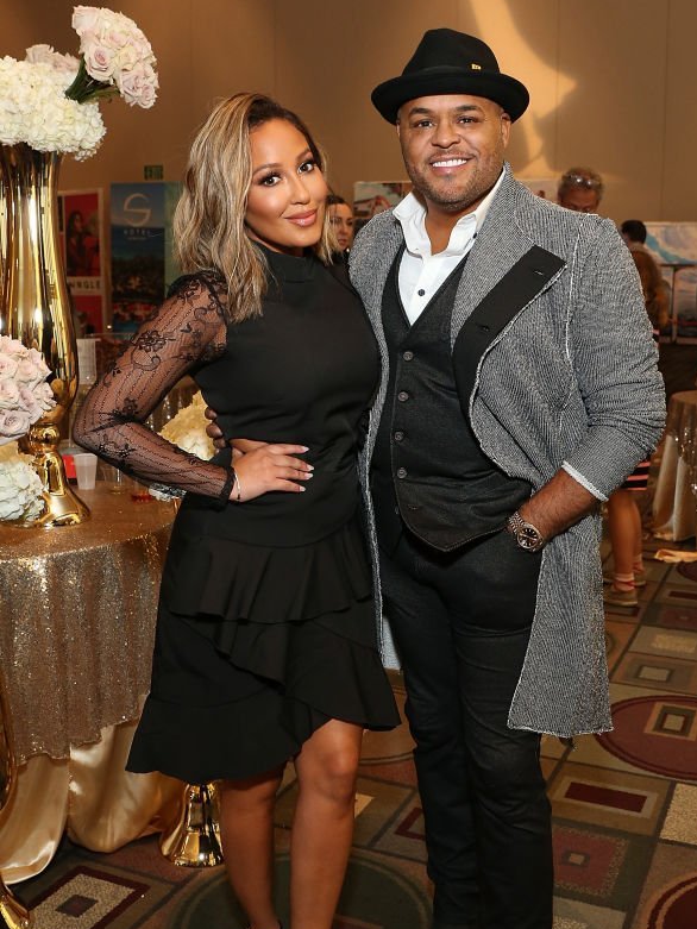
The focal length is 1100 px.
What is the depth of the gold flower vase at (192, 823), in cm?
274.8
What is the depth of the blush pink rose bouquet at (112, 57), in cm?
226.2
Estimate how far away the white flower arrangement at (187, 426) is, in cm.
263.5
